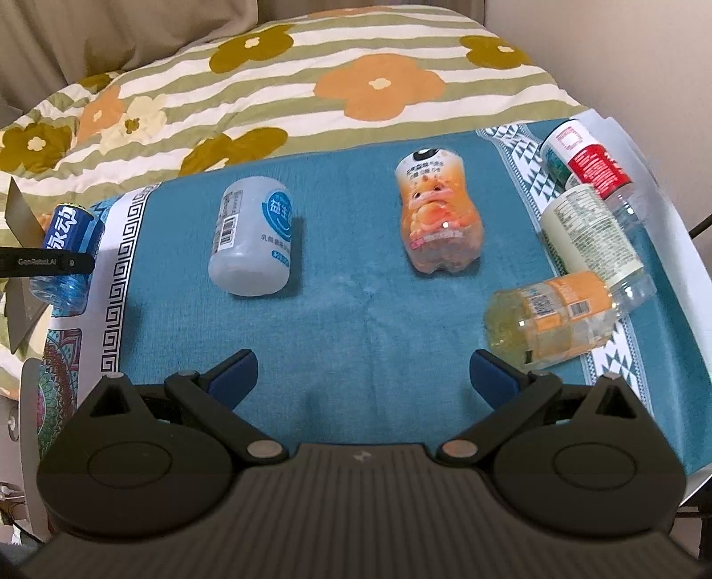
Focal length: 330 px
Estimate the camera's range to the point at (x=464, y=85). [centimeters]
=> 63.0 cm
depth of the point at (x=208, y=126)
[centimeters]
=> 63.7 cm
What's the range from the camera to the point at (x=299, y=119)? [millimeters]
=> 609 mm
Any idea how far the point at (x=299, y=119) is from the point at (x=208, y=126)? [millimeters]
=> 221 mm
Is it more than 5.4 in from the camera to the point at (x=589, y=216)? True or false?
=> true
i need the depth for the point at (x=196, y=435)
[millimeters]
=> 56 mm
